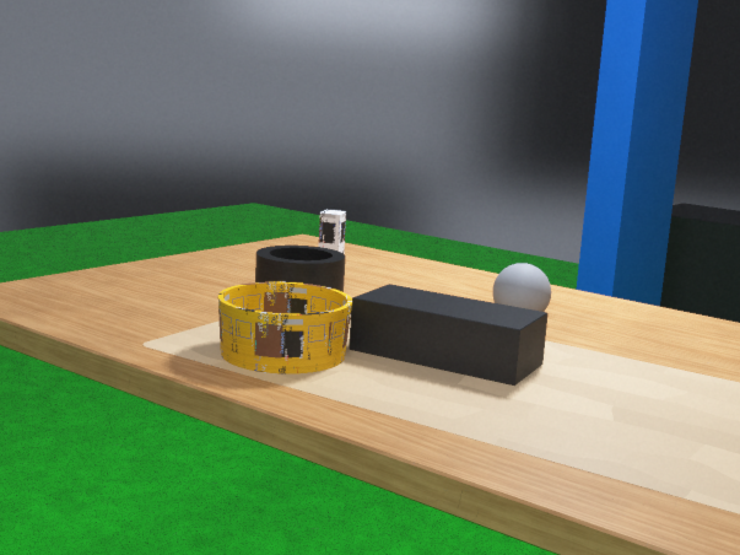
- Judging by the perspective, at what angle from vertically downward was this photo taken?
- approx. 77°
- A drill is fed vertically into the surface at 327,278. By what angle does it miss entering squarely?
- approx. 90°
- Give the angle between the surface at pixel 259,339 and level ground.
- approx. 86°
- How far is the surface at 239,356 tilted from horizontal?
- approx. 85°
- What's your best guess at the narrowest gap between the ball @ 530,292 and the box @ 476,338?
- approx. 0.114m
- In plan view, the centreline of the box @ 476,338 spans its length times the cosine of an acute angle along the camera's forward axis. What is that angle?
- approx. 62°
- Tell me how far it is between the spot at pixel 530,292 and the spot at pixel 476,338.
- approx. 0.200m
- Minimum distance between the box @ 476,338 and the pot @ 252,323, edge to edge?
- approx. 0.004m
